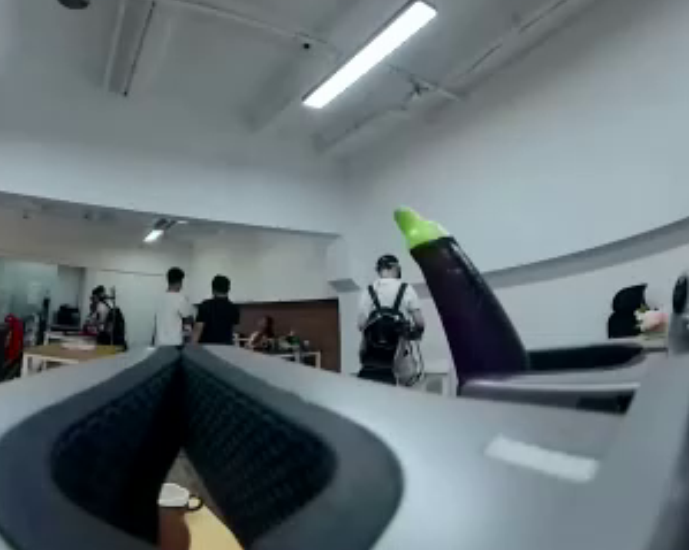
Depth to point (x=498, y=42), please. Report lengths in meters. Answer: about 3.191 meters
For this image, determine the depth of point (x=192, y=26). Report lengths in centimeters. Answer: about 236.5 centimeters
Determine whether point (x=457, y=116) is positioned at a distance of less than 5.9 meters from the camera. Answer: yes
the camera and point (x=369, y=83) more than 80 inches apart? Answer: yes
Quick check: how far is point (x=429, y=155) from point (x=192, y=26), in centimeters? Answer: about 287.0 centimeters
